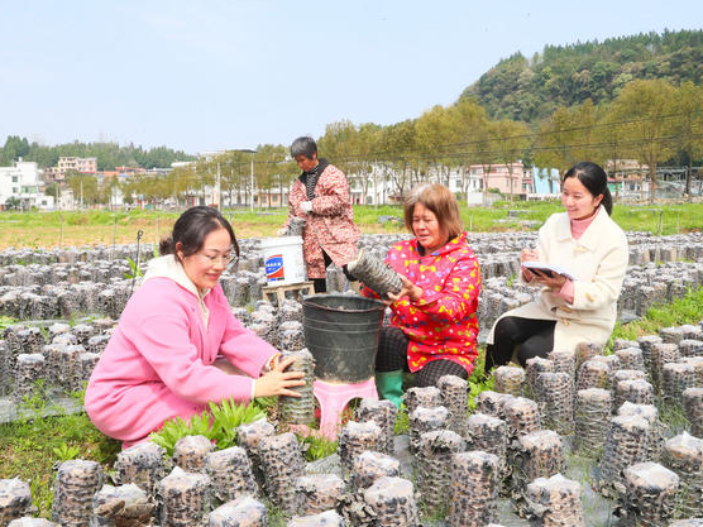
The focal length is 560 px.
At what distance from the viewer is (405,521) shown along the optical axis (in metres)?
1.69

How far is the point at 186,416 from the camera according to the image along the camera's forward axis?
242 centimetres

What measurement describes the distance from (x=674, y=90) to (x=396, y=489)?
4640 cm

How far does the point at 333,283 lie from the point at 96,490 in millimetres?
4876

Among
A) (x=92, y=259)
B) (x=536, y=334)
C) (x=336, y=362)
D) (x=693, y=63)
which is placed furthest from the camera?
(x=693, y=63)

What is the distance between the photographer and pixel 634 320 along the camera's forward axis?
5285 mm

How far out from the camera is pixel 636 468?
1883 millimetres

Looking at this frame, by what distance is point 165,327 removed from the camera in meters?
2.20

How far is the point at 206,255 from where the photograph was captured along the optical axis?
7.63 ft

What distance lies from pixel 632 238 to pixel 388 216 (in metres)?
12.4

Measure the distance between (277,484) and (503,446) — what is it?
0.91 m

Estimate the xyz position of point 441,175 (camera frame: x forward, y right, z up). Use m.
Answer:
(47.89, 7.70, 7.55)

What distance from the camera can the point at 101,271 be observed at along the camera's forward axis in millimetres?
6615

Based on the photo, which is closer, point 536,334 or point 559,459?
point 559,459

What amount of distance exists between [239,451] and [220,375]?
0.44 meters

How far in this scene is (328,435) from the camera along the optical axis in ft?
8.97

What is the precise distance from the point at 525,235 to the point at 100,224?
1845 centimetres

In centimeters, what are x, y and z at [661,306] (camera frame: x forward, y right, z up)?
(564, 308, -43)

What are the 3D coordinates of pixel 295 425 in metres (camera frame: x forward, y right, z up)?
(2.64, -0.27, -0.76)

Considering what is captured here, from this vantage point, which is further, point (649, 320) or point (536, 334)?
point (649, 320)

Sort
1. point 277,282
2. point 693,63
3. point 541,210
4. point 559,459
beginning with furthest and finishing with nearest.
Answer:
point 693,63, point 541,210, point 277,282, point 559,459

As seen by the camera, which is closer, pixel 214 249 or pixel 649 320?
pixel 214 249

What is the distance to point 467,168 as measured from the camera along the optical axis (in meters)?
45.6
